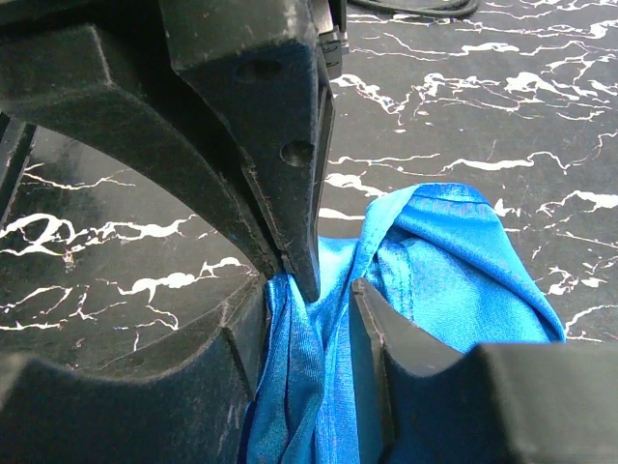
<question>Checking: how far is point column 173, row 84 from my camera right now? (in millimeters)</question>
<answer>About 88 mm</answer>
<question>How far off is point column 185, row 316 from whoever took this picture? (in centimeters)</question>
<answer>About 20 cm</answer>
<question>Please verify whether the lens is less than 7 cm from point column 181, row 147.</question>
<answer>No</answer>
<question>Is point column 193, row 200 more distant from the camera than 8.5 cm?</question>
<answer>Yes</answer>
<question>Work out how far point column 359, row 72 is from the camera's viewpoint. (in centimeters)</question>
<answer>About 33 cm</answer>
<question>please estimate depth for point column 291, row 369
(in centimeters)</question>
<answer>About 16 cm</answer>
